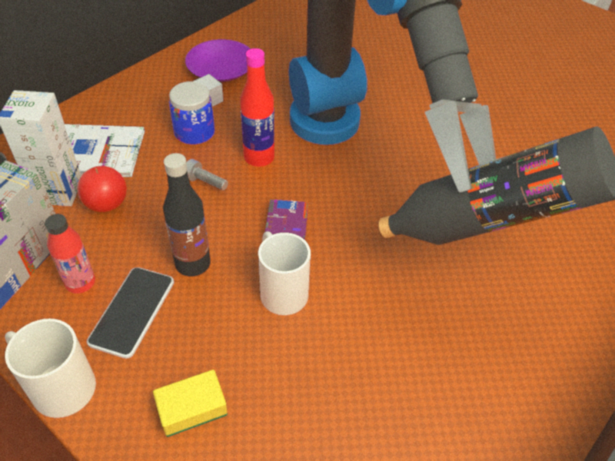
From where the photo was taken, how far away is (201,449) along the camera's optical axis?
0.85 meters

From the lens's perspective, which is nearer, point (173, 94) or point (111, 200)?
point (111, 200)

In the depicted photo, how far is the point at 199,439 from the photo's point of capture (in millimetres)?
864

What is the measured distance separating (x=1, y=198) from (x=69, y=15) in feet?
2.73

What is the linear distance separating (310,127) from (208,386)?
57.5 cm

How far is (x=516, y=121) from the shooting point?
4.361 ft

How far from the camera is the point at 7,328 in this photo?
97.0 cm

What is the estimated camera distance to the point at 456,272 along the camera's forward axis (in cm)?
106.5

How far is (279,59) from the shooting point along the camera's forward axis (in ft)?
4.76

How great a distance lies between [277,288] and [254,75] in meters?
0.38

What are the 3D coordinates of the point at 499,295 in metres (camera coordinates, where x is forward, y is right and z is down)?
(1.036, 0.313, 0.106)

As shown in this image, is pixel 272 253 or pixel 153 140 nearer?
pixel 272 253

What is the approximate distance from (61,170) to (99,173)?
2.53 inches

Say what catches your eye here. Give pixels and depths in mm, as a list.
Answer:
- box (41, 143): 1025 mm
- bowl (218, 60): 1436 mm

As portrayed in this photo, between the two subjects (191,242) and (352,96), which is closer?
(191,242)

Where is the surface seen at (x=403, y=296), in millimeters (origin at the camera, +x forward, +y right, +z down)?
(1030, 156, 107)

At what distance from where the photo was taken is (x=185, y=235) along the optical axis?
0.96m

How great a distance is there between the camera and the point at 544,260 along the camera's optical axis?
1088 mm
